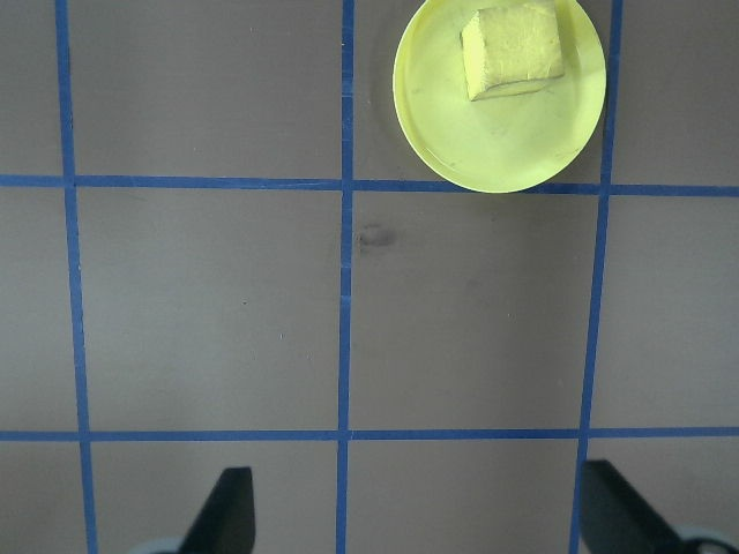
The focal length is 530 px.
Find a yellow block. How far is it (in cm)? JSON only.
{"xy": [513, 50], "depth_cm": 41.5}
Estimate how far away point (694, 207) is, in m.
0.505
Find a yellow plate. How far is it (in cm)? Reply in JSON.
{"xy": [462, 144], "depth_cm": 47.9}
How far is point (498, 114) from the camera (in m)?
0.477
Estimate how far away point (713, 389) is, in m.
0.535
